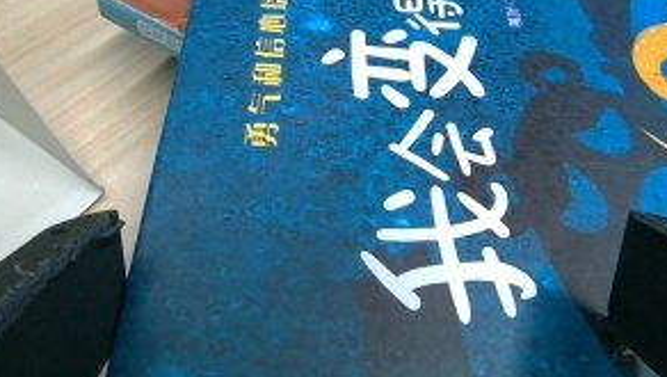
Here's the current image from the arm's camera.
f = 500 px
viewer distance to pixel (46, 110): 15.7cm.
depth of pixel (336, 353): 7.8cm.
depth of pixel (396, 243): 9.0cm.
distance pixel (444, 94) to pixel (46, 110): 12.5cm.
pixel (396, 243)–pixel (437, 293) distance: 1.1cm.
